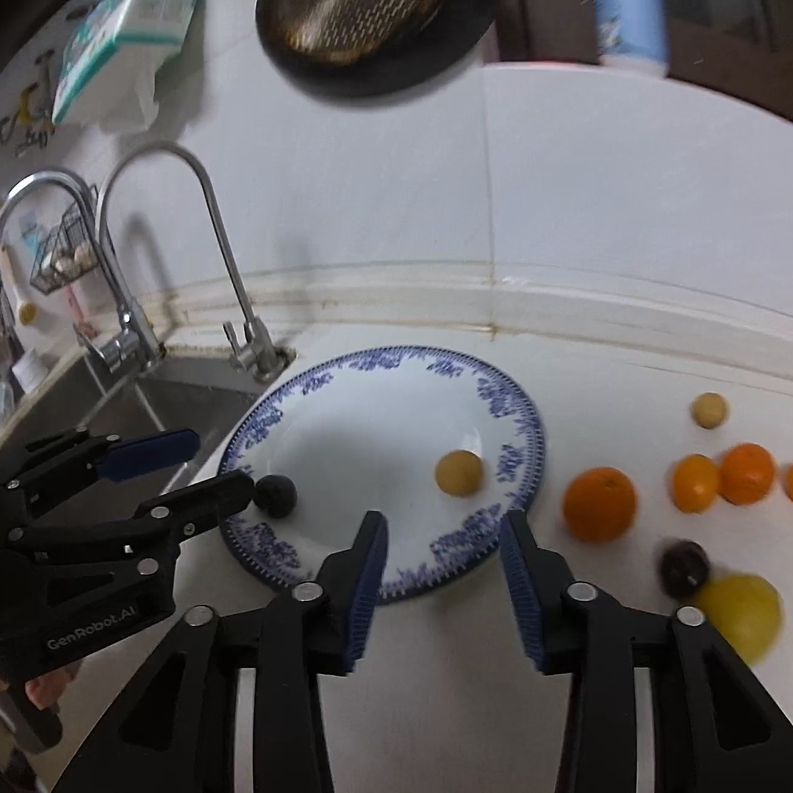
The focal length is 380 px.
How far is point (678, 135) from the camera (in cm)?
18.2
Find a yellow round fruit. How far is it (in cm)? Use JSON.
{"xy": [741, 607], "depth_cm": 10.1}
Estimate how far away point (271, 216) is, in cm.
33.7
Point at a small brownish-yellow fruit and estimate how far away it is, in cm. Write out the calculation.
Pixel: (460, 474)
Opposite edges: (434, 473), (483, 473)
Span in the image = 483 - 434 = 49 px
Real span: about 2.7 cm
Depth = focal length * real span / span in the image = 380 * 2.7 / 49 = 20.9 cm
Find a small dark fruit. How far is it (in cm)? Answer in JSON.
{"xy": [683, 571], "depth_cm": 14.0}
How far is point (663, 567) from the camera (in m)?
0.15
